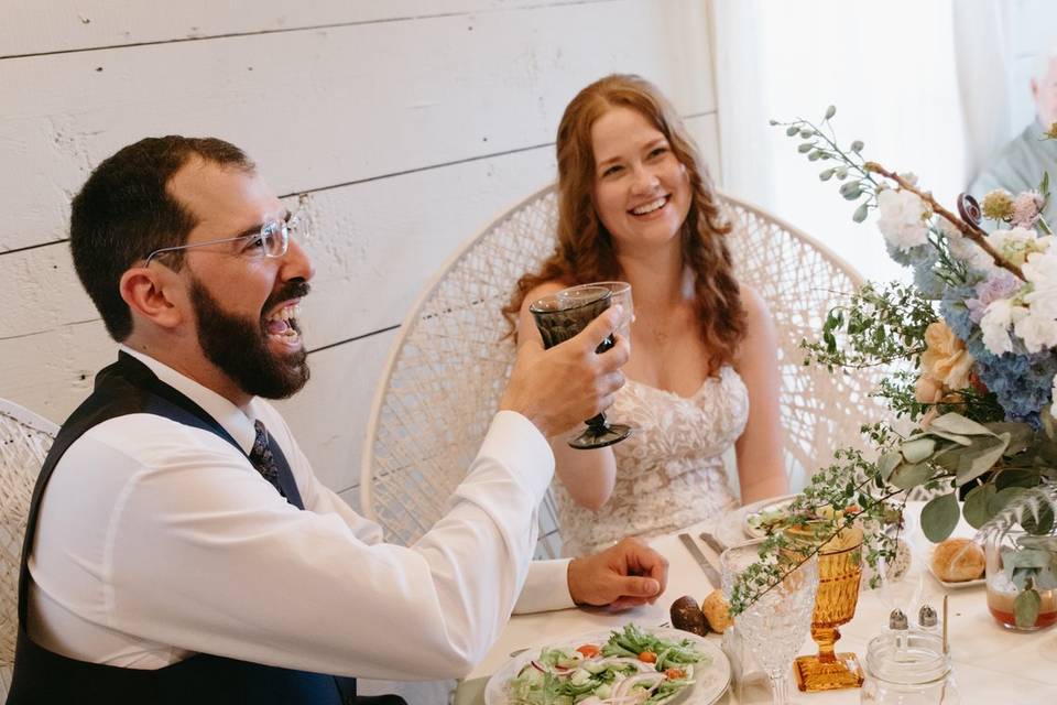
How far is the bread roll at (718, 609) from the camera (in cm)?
146.7
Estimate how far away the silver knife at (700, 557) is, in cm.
170.3
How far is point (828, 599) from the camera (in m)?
1.310
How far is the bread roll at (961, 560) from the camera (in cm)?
146.1
